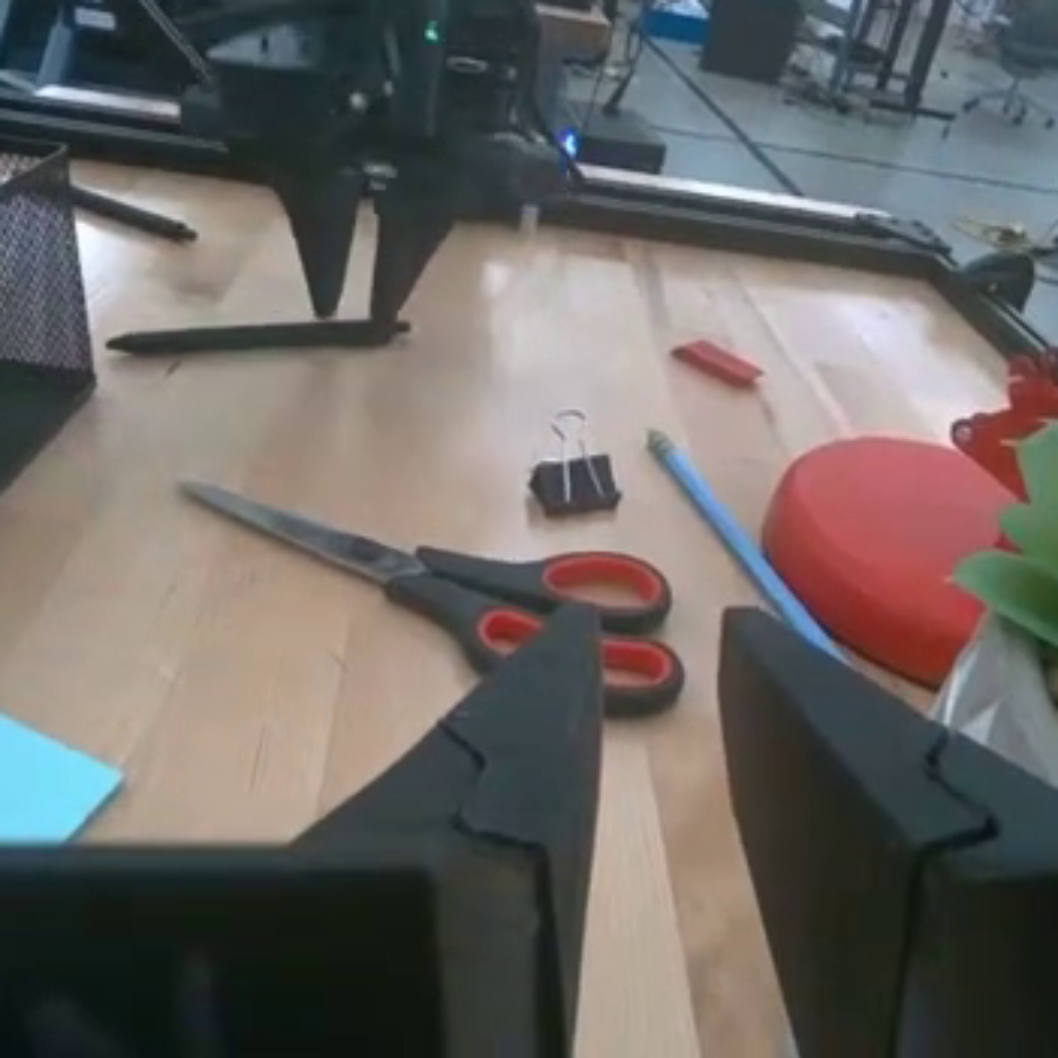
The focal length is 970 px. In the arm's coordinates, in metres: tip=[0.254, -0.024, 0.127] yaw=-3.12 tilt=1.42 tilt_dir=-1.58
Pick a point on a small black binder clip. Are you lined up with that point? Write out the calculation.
Small black binder clip: pixel (571, 483)
Spot straight below the gripper: below the image
Gap right in the image ≈ 0.012 m
Gap up in the image ≈ 0.263 m
Image right, in the arm's axes = (cos(yaw), sin(yaw)) = (cos(-3.12), sin(-3.12)) = (-1.000, -0.022)
Image up, in the arm's axes = (-sin(yaw), cos(yaw)) = (0.022, -1.000)
Move = gap right × image right + gap up × image up = 0.012 × (-1.000, -0.022) + 0.263 × (0.022, -1.000) = (-0.006, -0.263) m
New position = tip + move = (0.254, -0.024) + (-0.006, -0.263) = (0.248, -0.287) m
Distance to move = √((-0.006)² + (-0.263)²) = 0.263 m
Lined up (within 0.02 m)? 0.263 ≥ 0.02, so no
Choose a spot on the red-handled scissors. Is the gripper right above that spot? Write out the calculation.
Red-handled scissors: pixel (483, 595)
Spot straight below the gripper: below the image
Gap right in the image ≈ -0.018 m
Gap up in the image ≈ 0.185 m
Image right, in the arm's axes = (cos(yaw), sin(yaw)) = (cos(-3.12), sin(-3.12)) = (-1.000, -0.022)
Image up, in the arm's axes = (-sin(yaw), cos(yaw)) = (0.022, -1.000)
Move = gap right × image right + gap up × image up = -0.018 × (-1.000, -0.022) + 0.185 × (0.022, -1.000) = (0.022, -0.185) m
New position = tip + move = (0.254, -0.024) + (0.022, -0.185) = (0.276, -0.209) m
Distance to move = √(0.022² + (-0.185)²) = 0.186 m
Lined up (within 0.02 m)? 0.186 ≥ 0.02, so no
